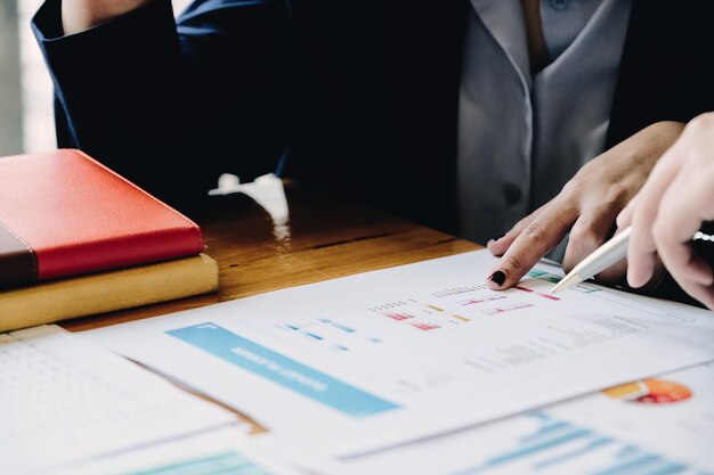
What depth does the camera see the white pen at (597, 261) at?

665 millimetres.

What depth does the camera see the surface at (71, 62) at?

844 millimetres.

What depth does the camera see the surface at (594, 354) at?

609 millimetres.

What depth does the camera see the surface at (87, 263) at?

668 millimetres.

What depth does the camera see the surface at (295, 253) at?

775 millimetres.

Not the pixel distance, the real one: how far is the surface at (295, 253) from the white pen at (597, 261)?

185 millimetres.

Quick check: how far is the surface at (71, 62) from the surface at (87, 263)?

217 millimetres.

